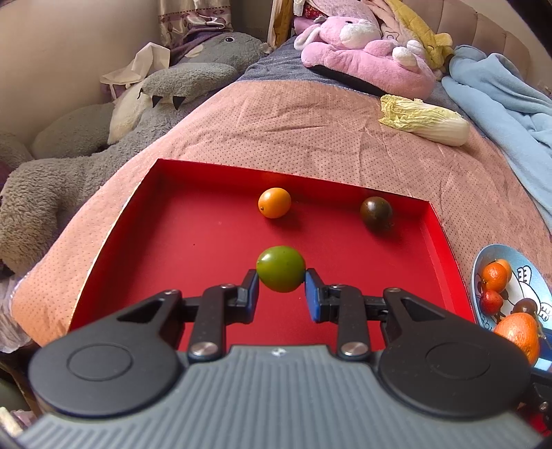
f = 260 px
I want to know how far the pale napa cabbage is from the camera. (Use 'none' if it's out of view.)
0.431 m.

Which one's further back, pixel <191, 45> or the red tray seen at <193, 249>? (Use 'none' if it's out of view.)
Pixel <191, 45>.

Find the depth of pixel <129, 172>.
0.305 m.

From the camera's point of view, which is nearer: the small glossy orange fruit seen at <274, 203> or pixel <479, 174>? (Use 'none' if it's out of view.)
The small glossy orange fruit seen at <274, 203>.

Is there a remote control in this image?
Nope.

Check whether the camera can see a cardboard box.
Nope.

